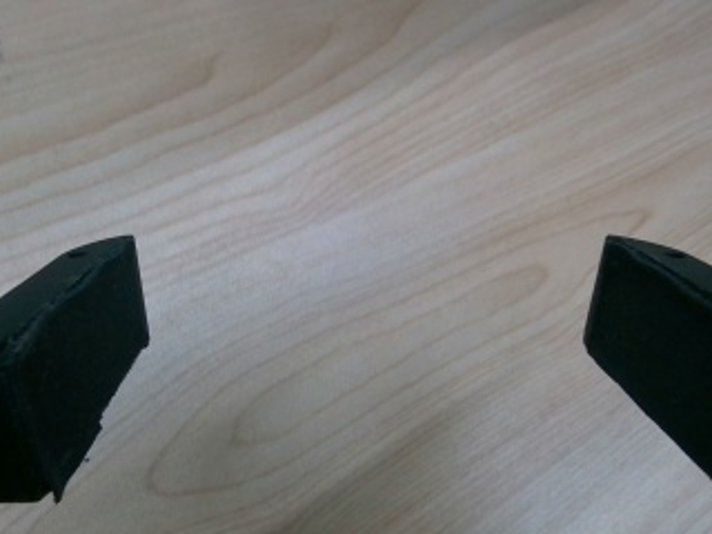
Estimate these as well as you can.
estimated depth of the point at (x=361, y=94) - 18.4 cm
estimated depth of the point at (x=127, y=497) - 11.1 cm
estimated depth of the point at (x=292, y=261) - 14.7 cm
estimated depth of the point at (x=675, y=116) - 20.2 cm
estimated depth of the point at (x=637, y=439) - 13.4 cm
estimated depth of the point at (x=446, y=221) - 16.2 cm
